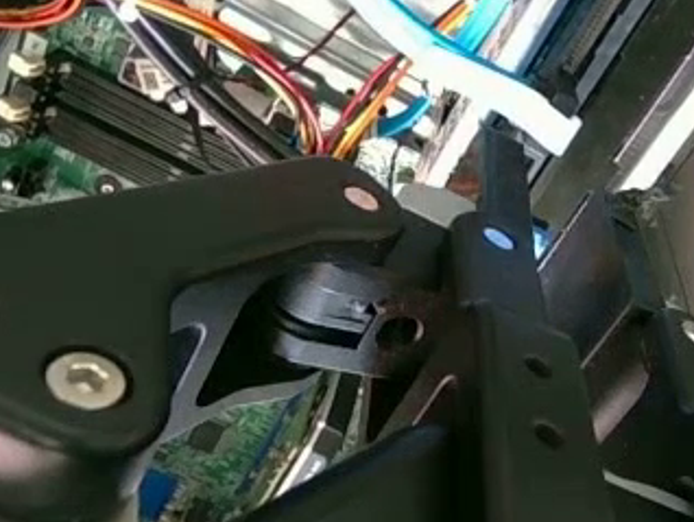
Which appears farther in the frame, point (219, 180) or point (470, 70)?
point (470, 70)

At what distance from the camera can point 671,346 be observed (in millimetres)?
110

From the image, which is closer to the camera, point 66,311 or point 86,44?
point 66,311

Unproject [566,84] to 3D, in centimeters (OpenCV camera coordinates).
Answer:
(4.7, -3.8, 17.9)

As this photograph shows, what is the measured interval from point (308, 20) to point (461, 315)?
0.879 ft

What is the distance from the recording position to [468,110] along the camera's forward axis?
0.652 ft

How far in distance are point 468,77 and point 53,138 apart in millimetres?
240

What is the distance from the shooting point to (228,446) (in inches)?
17.49

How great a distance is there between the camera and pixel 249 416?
432 millimetres

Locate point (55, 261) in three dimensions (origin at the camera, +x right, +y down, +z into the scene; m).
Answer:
(-0.026, 0.000, 0.082)

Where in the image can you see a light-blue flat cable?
(407, 14)

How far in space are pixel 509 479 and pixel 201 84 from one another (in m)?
0.227

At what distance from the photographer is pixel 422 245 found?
11.4cm

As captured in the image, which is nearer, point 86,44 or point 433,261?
point 433,261

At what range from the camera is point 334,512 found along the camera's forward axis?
7.3 cm

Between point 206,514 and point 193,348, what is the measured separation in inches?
15.72

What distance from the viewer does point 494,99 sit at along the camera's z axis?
0.571 feet

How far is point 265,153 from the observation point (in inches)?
11.19
